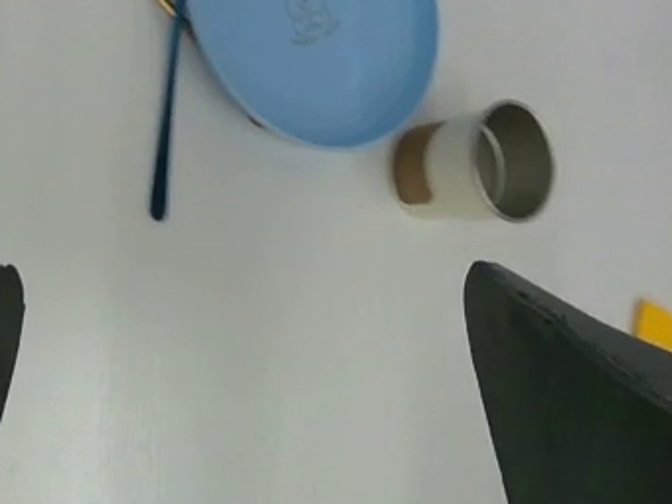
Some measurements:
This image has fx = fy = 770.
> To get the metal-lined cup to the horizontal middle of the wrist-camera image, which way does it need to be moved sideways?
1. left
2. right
1
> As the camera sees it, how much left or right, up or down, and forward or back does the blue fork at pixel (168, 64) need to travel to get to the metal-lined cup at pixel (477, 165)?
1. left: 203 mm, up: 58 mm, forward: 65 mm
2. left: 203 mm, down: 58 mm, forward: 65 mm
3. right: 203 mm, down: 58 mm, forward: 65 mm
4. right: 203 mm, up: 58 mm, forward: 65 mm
3
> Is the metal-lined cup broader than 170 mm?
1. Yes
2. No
2
